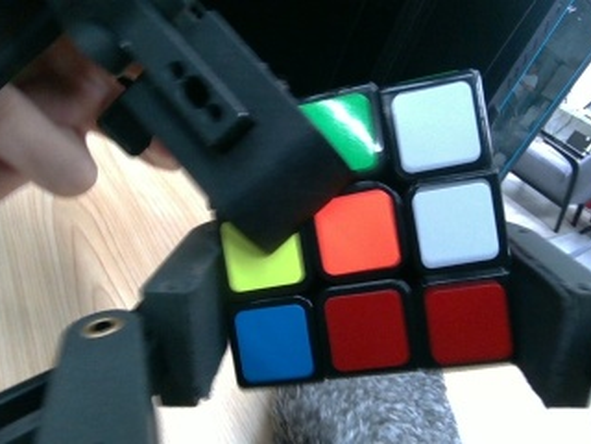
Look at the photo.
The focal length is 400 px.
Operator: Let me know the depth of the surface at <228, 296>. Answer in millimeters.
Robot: About 82mm.
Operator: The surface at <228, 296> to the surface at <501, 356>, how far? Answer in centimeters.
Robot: Straight line: 5.4cm.
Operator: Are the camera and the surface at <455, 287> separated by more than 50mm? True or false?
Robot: True.
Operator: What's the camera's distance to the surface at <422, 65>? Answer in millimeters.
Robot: 1364mm or so.
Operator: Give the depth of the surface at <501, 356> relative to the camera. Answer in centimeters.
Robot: 7.4cm, roughly.
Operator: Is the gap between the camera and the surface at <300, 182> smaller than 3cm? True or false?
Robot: False.
